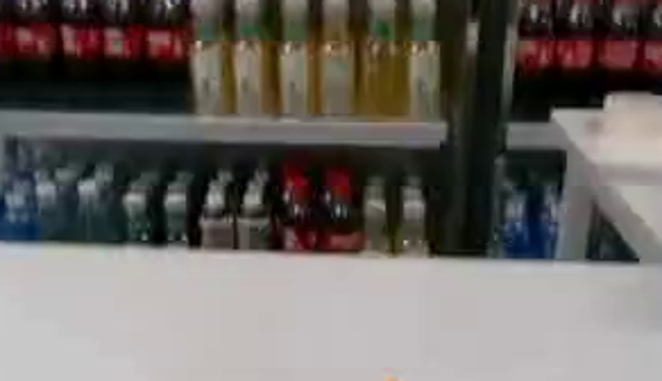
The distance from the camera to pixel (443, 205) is 4.3 ft.
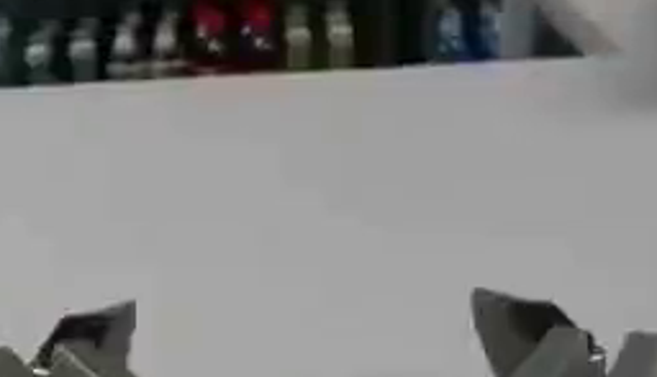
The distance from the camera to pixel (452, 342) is 1.2 ft.
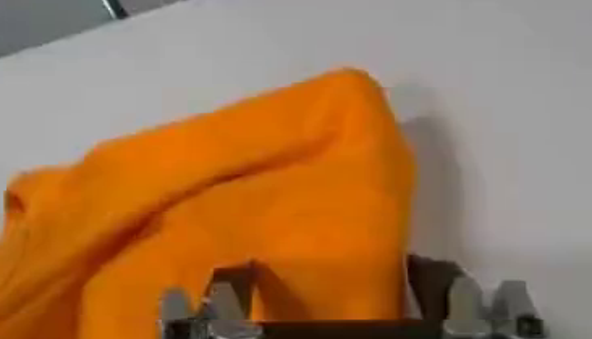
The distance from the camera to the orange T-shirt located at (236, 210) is 0.9 ft.
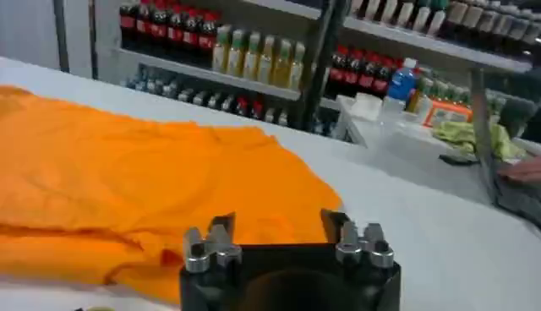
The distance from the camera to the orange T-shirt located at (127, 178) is 1.1 ft.
